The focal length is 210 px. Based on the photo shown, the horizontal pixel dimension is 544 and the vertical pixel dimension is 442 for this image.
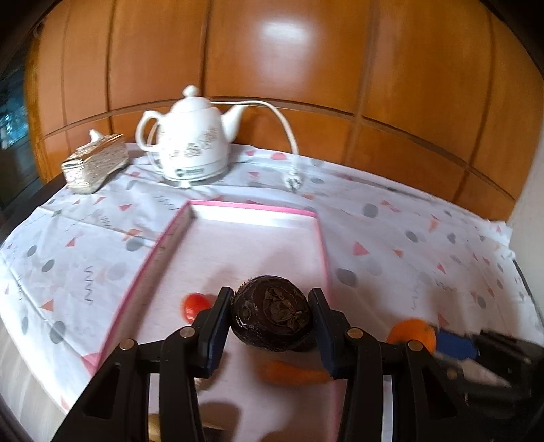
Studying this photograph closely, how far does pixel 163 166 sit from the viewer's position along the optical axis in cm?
36.5

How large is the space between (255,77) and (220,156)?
21.8 centimetres

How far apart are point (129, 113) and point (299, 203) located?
23.72 inches

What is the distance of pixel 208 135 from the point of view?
33.5cm

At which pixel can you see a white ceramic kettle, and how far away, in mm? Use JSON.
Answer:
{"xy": [190, 143], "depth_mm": 326}

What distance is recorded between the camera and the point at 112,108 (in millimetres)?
441

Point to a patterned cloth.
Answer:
(85, 238)

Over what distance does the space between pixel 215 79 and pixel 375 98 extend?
381 millimetres

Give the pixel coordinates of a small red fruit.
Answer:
(194, 306)

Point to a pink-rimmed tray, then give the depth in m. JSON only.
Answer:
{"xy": [238, 205], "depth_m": 0.288}

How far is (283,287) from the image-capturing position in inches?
4.28

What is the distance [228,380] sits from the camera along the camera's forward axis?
0.456 ft

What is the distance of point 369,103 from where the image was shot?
0.368 metres

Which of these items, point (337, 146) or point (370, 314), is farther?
point (337, 146)

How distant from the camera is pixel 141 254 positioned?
237 millimetres

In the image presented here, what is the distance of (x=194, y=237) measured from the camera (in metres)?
0.266

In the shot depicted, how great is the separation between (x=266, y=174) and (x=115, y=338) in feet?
1.310

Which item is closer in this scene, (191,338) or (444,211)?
(191,338)

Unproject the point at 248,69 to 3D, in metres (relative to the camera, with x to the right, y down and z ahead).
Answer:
(-0.049, -0.385, 0.365)

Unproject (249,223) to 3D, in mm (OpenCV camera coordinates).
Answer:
(-29, -19, 294)

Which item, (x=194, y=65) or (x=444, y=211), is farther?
(x=444, y=211)
